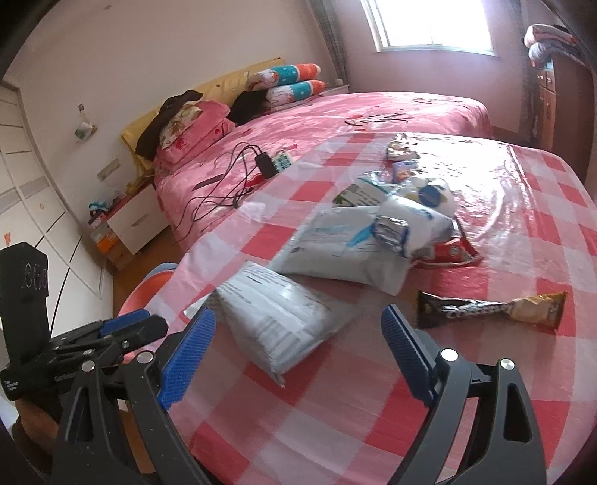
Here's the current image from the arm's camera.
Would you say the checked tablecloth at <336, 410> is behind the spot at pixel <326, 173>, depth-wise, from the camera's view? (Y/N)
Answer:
N.
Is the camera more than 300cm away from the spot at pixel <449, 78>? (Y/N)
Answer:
N.
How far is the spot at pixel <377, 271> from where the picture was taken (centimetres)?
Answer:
That's 16.1cm.
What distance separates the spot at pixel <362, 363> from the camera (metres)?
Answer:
Roughly 0.146m from the viewpoint.
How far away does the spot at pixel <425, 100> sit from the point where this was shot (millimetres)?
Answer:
That's 1018mm.
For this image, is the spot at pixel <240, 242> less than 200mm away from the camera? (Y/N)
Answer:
N.
